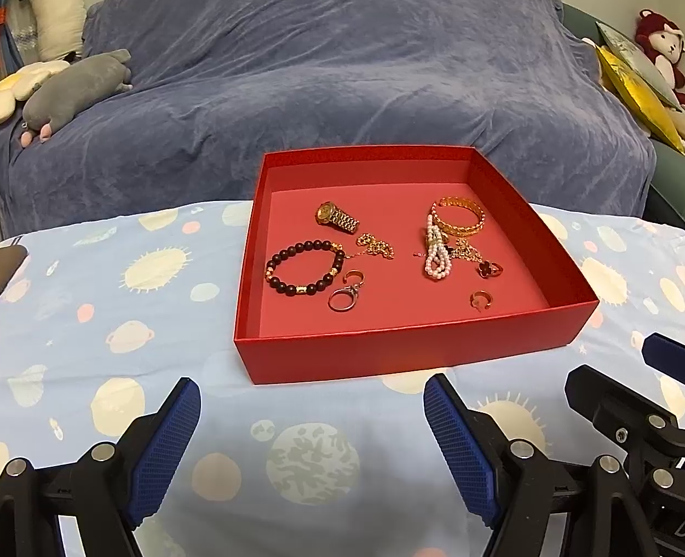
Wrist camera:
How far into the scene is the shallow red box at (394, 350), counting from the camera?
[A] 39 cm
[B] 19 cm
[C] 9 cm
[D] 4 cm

B

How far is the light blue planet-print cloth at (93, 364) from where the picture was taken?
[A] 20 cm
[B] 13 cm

A

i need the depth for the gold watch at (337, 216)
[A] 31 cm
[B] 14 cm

A

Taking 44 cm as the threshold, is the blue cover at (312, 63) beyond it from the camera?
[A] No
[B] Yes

B

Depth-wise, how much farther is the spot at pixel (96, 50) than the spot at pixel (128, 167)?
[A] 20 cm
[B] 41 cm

A

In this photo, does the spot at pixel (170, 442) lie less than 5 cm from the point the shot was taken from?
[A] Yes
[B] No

B

